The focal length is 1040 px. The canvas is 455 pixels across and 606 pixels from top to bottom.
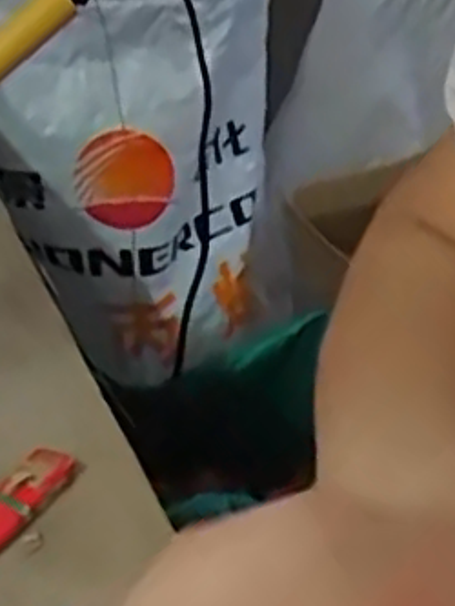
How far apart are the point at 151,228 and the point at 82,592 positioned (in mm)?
528

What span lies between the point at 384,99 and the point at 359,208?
0.636ft

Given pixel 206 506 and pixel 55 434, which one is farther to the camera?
pixel 206 506

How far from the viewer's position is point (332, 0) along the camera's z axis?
3.796 feet

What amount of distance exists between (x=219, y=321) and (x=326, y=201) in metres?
0.15

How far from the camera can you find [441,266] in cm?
34.6

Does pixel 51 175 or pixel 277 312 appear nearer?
pixel 51 175

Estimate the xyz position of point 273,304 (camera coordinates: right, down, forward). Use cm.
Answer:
(5.4, 0.3, 121.0)

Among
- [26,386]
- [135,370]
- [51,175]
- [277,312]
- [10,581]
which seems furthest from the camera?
[277,312]

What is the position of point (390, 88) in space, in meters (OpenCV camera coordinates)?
(0.178, -0.234, 1.148)

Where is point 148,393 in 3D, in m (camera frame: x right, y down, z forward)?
(-0.068, 0.078, 0.893)

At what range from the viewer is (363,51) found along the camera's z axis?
3.765 feet

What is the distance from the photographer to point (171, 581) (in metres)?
0.14

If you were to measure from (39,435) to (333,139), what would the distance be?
2.461ft

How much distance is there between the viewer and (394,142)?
3.795ft

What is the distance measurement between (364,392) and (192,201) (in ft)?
1.96

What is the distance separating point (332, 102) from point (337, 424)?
0.88m

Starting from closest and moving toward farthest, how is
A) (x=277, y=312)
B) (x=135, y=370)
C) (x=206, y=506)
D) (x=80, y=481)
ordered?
(x=80, y=481)
(x=206, y=506)
(x=135, y=370)
(x=277, y=312)

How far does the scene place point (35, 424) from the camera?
47.8cm

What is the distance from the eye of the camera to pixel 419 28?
1.14 meters

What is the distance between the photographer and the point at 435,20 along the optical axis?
44.54 inches

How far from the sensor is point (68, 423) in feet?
1.56

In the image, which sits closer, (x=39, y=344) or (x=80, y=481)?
(x=80, y=481)
